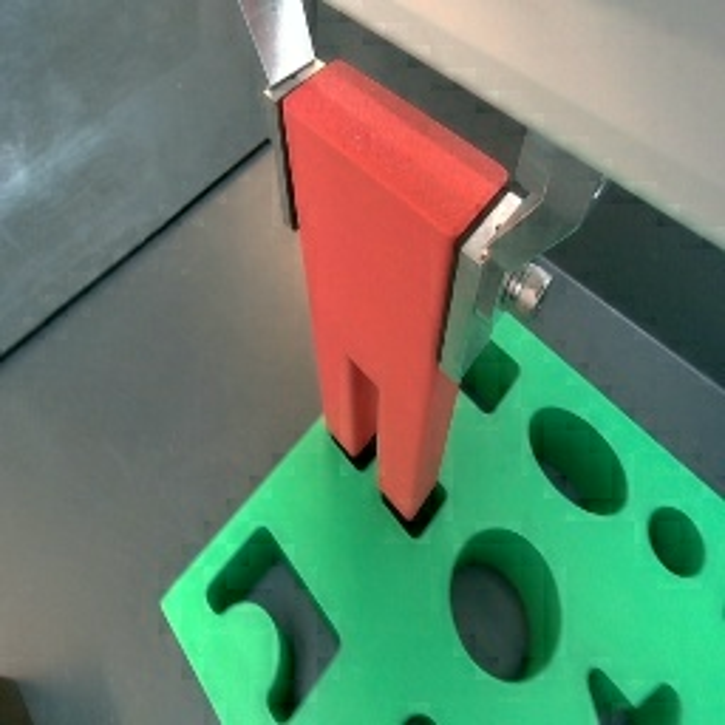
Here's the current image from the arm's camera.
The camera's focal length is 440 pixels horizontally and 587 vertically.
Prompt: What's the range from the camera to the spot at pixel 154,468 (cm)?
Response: I'd estimate 29.5 cm.

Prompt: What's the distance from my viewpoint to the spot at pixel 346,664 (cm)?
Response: It's 20.0 cm away.

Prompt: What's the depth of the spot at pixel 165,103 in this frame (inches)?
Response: Somewhere near 15.4 in.

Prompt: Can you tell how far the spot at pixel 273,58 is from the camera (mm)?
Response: 127 mm, roughly.

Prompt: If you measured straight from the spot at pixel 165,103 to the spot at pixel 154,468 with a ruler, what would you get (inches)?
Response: Somewhere around 9.8 in.

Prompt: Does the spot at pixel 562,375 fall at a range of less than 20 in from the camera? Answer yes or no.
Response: yes

